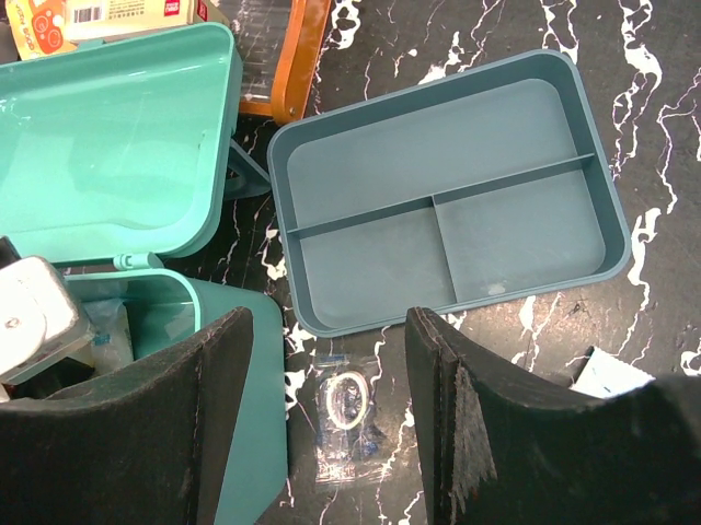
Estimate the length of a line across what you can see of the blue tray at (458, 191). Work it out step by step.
True size ≈ 21.5 cm
Edge pixels: (281, 237), (604, 156)
Size in the image = √((604 - 281)² + (237 - 156)²) = 333 px
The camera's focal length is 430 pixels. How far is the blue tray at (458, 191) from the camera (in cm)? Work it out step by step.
Depth = focal length × true size / size in the image = 430 × 21.5 / 333 = 27.8 cm
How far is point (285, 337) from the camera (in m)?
0.322
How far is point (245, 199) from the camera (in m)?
0.343
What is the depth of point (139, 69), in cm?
29.0
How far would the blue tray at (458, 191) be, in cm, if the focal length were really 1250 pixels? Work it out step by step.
Depth = focal length × true size / size in the image = 1250 × 21.5 / 333 = 80.7 cm
